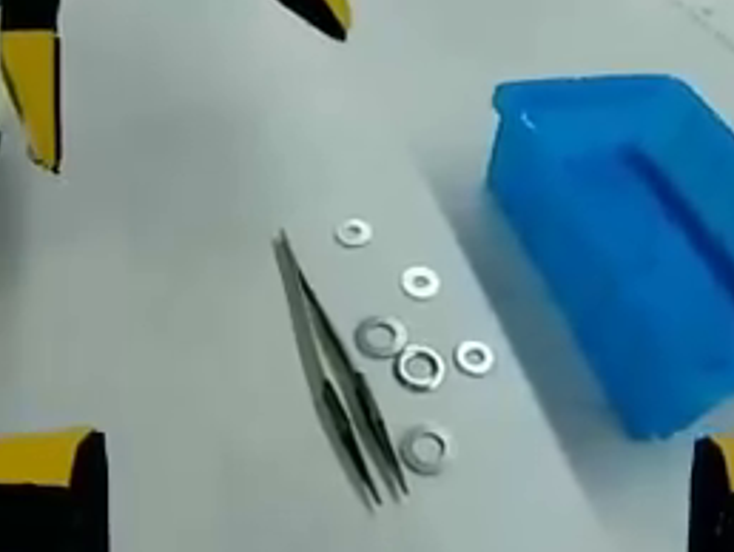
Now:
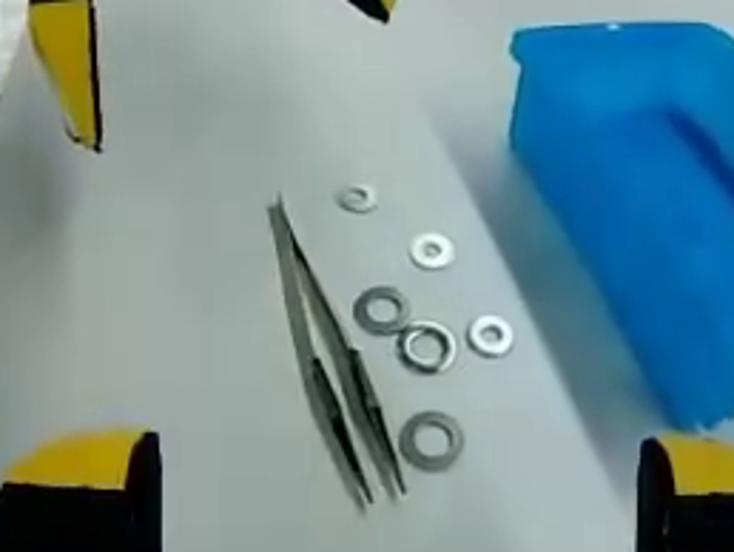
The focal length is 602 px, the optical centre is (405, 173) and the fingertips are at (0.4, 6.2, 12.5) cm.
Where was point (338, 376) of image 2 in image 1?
[345, 396]
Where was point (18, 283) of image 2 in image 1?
[30, 309]
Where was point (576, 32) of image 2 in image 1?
[552, 86]
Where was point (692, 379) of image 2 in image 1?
[648, 397]
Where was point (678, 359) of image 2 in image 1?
[636, 380]
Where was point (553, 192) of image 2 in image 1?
[525, 228]
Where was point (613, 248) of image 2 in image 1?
[578, 280]
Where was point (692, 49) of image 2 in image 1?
[656, 102]
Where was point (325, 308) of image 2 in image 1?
[331, 336]
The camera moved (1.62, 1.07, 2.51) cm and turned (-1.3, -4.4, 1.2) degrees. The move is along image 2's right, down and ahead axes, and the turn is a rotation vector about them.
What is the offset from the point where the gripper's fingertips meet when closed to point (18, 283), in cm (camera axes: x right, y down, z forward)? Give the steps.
In image 1: (30, 309)
Lens distortion: too large to triangulate
Depth ≈ 19.3 cm
Right of the camera ≈ -14.8 cm
Down from the camera ≈ 4.2 cm
Offset = (right, down, depth) - fingertips = (-14.8, 4.2, 19.3) - (0.4, 6.2, 12.5) = (-15.2, -2.0, 6.8) cm
Between the fingers? no
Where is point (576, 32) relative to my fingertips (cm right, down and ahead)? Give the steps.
In image 1: (552, 86)
Lens distortion: too large to triangulate
Depth ≈ 24.8 cm
Right of the camera ≈ 7.4 cm
Down from the camera ≈ -6.1 cm
Offset = (right, down, depth) - fingertips = (7.4, -6.1, 24.8) - (0.4, 6.2, 12.5) = (7.0, -12.3, 12.3) cm
Between the fingers? no
